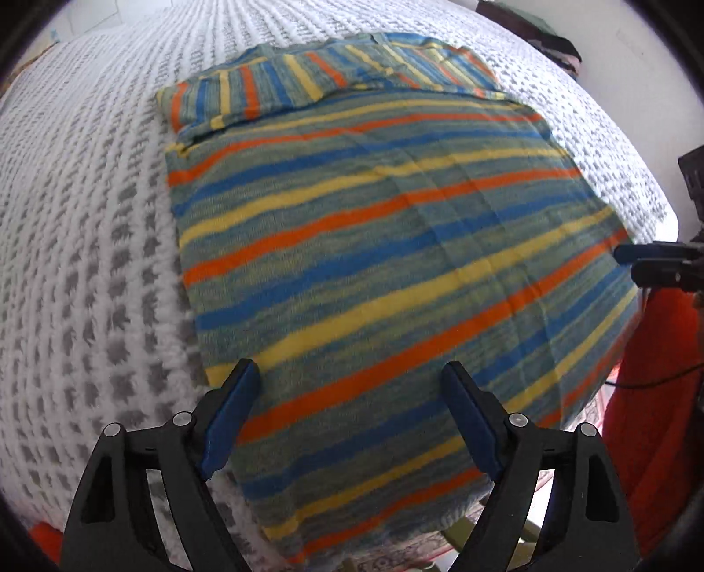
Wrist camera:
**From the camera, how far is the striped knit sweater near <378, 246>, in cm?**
17.0 centimeters.

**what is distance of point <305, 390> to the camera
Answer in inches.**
5.4 inches.

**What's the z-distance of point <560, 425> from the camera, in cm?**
13.5 centimeters.

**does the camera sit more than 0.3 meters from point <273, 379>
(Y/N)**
N.

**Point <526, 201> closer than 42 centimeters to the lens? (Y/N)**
Y.

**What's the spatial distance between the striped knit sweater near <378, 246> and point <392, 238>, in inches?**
0.4 inches.

